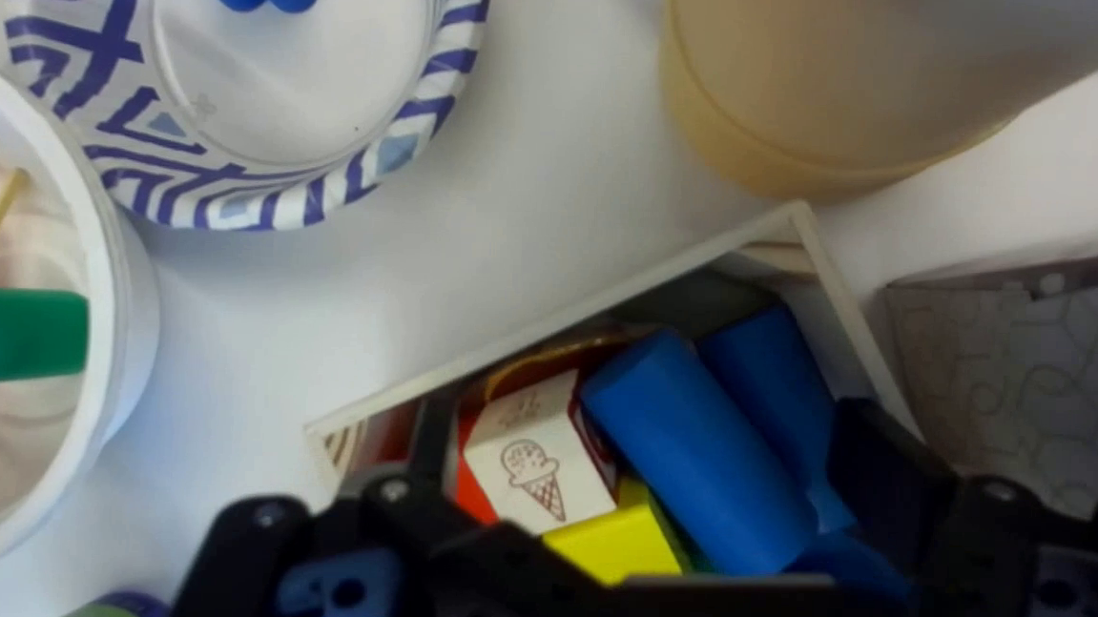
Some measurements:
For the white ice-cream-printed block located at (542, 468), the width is 0.03m.
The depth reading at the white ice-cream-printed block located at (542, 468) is 0.17m.
